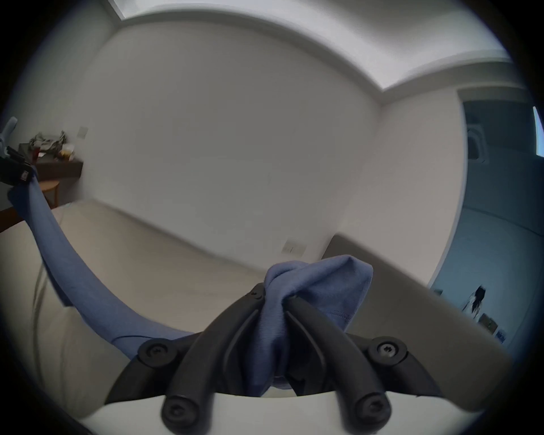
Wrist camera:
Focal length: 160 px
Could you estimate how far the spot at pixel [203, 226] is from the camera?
1048 millimetres.
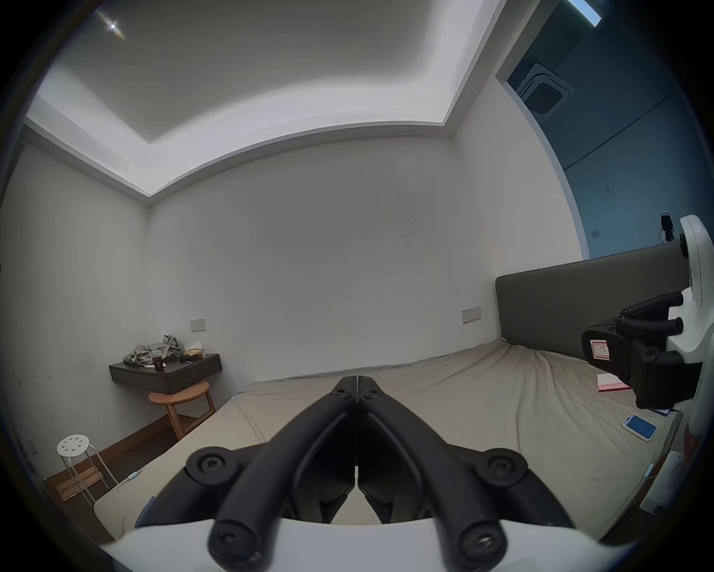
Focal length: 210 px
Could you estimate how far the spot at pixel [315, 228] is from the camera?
1494 millimetres.
